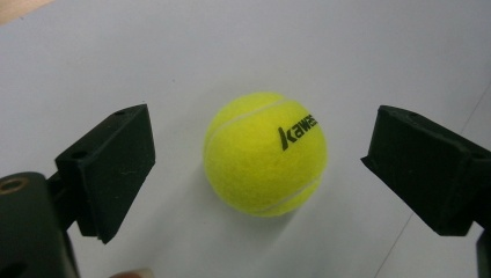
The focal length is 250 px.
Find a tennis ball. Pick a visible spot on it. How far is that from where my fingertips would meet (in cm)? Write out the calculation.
Where the fingertips would meet: at (256, 128), depth ≈ 10.8 cm
Tennis ball: at (264, 154), depth ≈ 10.7 cm
Forward = object depth - fingertip depth = 10.7 - 10.8 = -0.1 cm
Right of the fingertips ≈ 0.3 cm
Down from the fingertips ≈ 1.1 cm
Distance = √(forward² + right² + down²) = √((-0.1)² + 0.3² + 1.1²) = 1.1 cm
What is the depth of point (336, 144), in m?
0.185
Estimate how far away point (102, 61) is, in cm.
18.0
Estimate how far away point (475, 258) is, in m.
0.174
